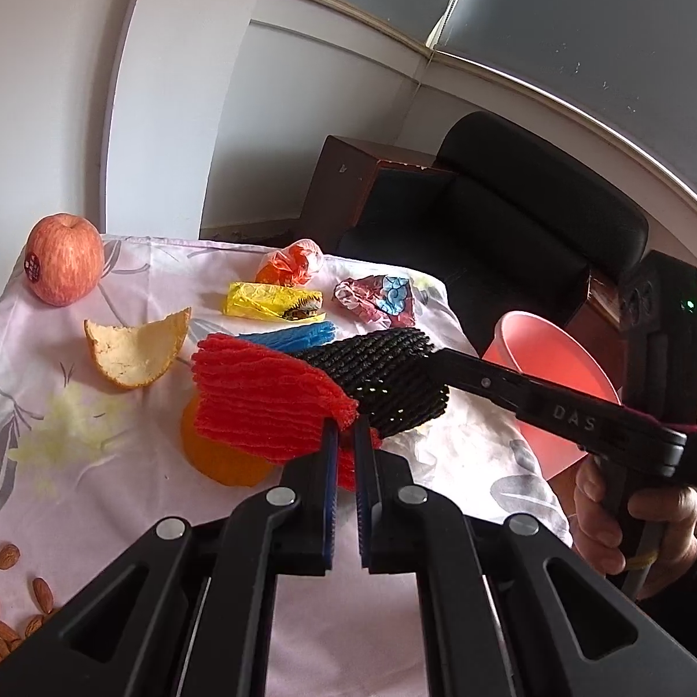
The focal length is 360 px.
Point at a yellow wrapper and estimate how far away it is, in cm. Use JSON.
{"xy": [248, 299], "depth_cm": 30.6}
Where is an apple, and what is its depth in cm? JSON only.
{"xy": [65, 257], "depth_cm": 21.9}
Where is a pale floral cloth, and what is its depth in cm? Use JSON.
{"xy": [61, 464], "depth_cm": 16.3}
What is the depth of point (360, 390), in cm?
18.7
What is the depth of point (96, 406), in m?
0.204
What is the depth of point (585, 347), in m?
0.591
